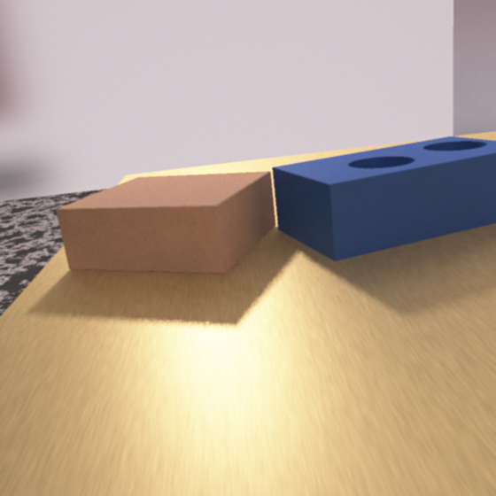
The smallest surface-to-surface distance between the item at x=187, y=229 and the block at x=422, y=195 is 0.5 cm.
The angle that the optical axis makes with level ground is 18 deg.
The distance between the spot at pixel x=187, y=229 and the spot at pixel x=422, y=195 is 15.7 cm.
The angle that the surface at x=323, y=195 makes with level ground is 90 deg.
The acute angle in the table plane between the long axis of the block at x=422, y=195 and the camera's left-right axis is 20 deg.
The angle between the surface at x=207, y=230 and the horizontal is 90 deg.
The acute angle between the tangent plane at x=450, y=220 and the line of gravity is 0 deg.
